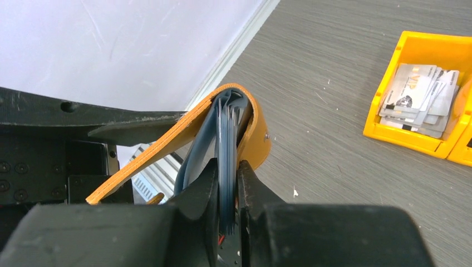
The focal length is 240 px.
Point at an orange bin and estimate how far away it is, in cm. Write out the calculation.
Location: (423, 48)
Opposite edges: (417, 150), (428, 33)
Size in the image = √((428 - 417)² + (150 - 33)²) = 118 px
Real size ≈ 18.9 cm
Depth = focal length · real size / size in the image = 240 · 18.9 / 118 = 38.4 cm
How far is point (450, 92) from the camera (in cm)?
38.8
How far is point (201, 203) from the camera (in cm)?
8.1
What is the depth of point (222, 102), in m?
0.126
